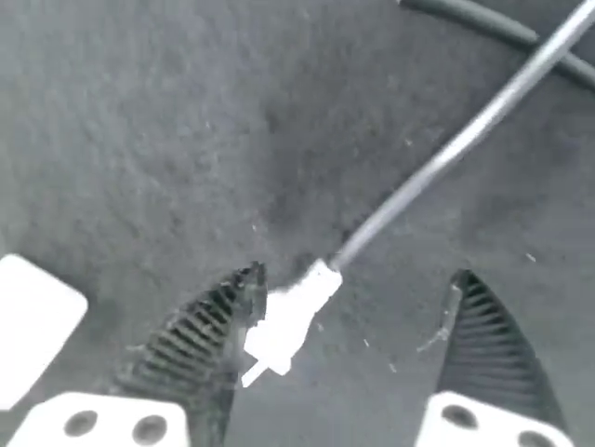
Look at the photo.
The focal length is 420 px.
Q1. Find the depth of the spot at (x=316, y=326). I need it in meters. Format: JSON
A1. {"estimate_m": 0.155}

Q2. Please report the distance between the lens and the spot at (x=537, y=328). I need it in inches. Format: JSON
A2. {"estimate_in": 6.0}

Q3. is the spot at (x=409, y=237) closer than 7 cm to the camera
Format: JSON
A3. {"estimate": false}

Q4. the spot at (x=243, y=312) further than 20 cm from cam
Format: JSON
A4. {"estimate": false}

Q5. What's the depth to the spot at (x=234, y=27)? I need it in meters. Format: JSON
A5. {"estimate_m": 0.108}

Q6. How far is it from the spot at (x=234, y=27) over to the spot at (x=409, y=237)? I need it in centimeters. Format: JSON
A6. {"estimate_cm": 8.0}

